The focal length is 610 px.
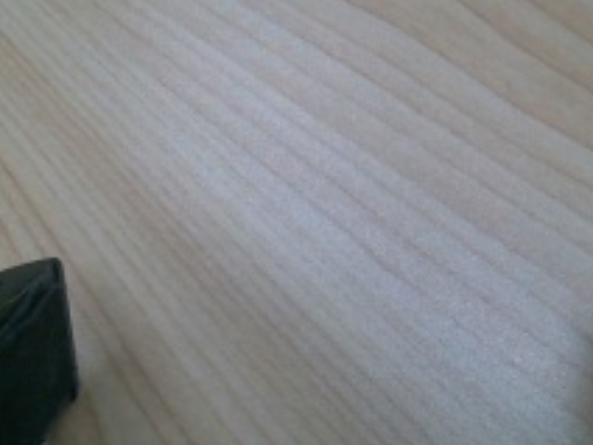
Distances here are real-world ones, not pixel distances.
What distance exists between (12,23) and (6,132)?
30mm

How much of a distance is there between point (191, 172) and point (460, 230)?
0.051 meters

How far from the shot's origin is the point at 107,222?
111 millimetres

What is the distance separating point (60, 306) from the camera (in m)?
0.081

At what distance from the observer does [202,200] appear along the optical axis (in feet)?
0.369

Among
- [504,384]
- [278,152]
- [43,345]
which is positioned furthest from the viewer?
[278,152]

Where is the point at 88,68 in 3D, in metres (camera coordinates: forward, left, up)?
(0.128, 0.043, 0.032)

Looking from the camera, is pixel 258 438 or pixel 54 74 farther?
pixel 54 74

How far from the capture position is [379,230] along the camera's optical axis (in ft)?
0.357

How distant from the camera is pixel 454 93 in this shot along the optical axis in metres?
0.123

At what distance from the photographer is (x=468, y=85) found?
124 mm

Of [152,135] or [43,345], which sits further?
[152,135]

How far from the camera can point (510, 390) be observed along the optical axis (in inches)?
3.75

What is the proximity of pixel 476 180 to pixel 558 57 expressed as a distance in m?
0.037

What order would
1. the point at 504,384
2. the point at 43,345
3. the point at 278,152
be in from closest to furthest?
the point at 43,345 → the point at 504,384 → the point at 278,152

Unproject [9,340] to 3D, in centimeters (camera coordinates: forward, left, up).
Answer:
(6.7, 3.2, -1.3)

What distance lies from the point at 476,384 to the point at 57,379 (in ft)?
0.205

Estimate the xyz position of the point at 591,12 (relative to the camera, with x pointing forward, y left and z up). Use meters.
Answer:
(0.133, -0.065, 0.046)

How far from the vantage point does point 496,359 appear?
9.8 cm

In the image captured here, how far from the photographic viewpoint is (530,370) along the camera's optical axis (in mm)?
97

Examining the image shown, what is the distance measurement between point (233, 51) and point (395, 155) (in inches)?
1.64
